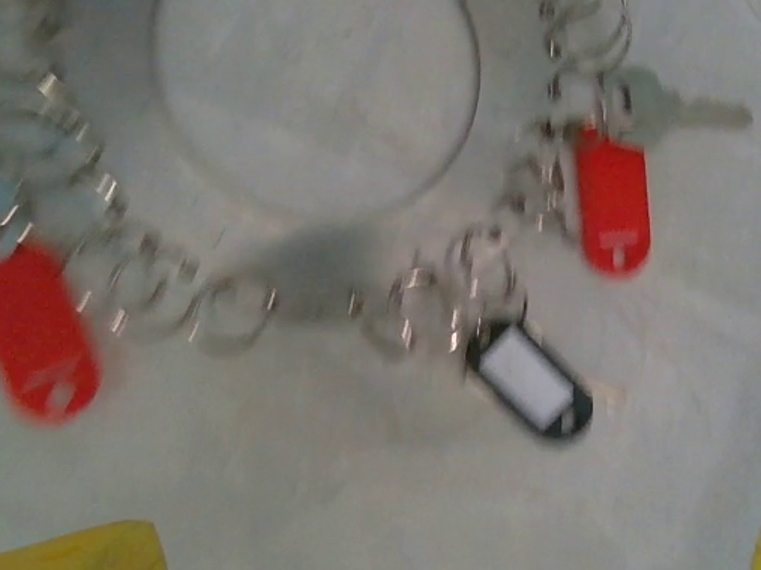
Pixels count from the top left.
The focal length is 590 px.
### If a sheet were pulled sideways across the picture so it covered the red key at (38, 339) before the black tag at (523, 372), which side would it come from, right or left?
Left

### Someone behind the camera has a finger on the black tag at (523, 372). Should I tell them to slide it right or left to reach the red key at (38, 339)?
Left

